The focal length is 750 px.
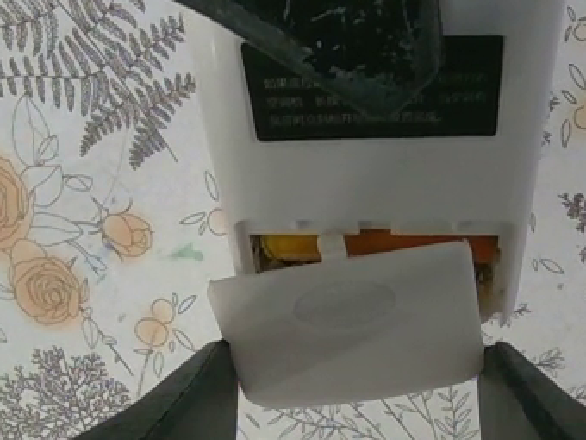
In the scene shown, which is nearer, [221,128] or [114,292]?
[221,128]

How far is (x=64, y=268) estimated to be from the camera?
0.29m

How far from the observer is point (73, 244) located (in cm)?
28.7

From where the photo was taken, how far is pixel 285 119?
11.5 centimetres

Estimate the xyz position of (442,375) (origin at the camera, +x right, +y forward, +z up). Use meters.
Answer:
(0.029, 0.141, -0.030)

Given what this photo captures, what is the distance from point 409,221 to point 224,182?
3.1cm

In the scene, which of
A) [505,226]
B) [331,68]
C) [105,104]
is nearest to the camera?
[331,68]

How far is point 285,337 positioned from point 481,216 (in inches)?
1.72

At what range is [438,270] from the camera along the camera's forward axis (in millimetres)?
131

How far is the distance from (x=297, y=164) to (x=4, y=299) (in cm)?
21.1

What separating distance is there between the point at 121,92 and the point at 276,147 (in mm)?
169

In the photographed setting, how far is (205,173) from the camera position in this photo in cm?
27.5

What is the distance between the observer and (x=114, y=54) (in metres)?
0.27

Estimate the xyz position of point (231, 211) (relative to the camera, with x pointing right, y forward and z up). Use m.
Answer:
(-0.010, 0.129, 0.001)

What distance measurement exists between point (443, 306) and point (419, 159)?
32 mm

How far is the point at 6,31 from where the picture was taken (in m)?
0.27

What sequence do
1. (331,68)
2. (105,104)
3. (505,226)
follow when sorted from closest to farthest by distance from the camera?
(331,68) < (505,226) < (105,104)

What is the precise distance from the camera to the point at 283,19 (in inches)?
3.68

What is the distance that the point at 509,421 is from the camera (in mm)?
112

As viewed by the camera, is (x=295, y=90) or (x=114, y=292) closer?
(x=295, y=90)

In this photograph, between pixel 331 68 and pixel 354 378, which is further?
pixel 354 378

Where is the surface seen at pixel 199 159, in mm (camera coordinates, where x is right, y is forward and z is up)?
(-33, 275, 21)
